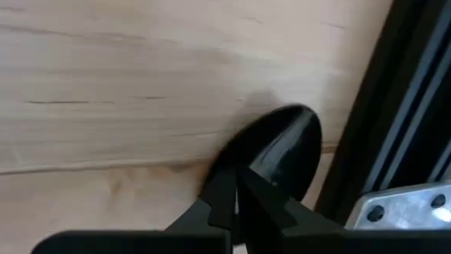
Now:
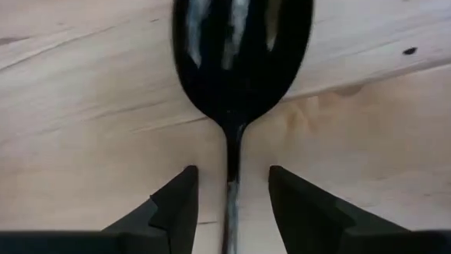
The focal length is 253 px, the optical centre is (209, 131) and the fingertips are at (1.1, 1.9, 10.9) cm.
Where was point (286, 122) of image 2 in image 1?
[110, 188]
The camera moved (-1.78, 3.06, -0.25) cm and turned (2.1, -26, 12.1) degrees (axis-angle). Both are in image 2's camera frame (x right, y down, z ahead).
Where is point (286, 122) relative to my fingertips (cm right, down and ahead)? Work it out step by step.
Match in image 1: (110, 188)
Lens distortion: small
Corrected for the turn = (110, 188) rotated by (-2.1, 26, -12.1) degrees = (243, 201)
Parallax in y = 201 - 122 = 79 px
Pixels from centre = 201 - 131 = 70 px
Depth = (focal length * move down - pixels from centre * move ahead) / parallax = (253 * 3.06 - 70 * (-0.25)) / 79 = (774.18 - (-17.5)) / 79 = 791.68 / 79 = 10.0 cm
Right of the camera = (x - centre x) * depth / focal length = (286 - 209) * 10.0 / 253 = 3.0 cm
Down from the camera = (y - centre y) * depth / focal length = (122 - 131) * 10.0 / 253 = -0.4 cm
From the fingertips = (right, down, depth) - fingertips = (3.0, -0.4, 10.0) - (1.1, 1.9, 10.9) = (1.9, -2.3, -0.9) cm
Is that point where the fingertips would close? no
